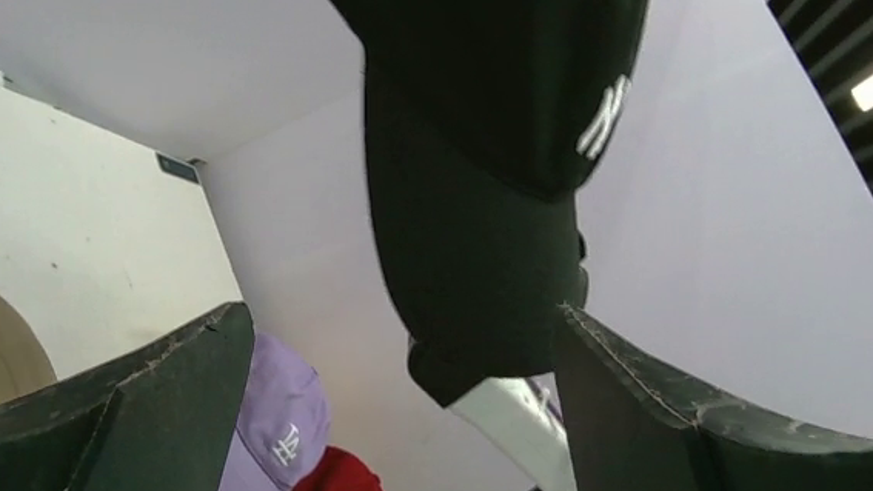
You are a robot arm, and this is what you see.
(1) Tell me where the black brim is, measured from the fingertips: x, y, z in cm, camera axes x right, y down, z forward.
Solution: [2.7, -1.5, 7.2]
